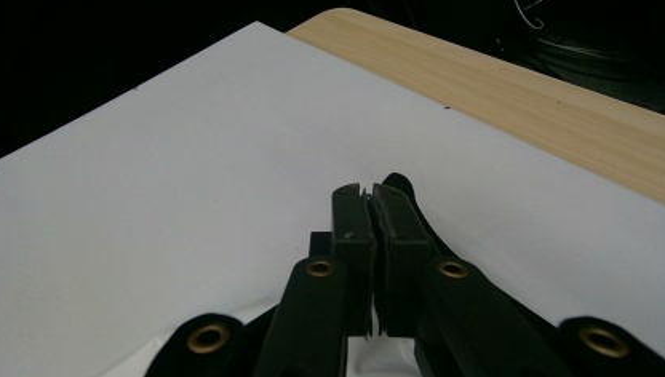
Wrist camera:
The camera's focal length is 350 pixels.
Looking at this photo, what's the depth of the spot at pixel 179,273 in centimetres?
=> 16.4
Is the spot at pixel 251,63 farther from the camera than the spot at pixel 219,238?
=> Yes
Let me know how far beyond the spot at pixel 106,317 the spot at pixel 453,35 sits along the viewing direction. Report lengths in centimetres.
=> 97.2
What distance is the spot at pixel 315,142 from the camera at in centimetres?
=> 21.0
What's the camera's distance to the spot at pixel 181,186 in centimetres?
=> 20.1
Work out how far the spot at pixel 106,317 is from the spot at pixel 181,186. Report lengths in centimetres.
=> 7.6
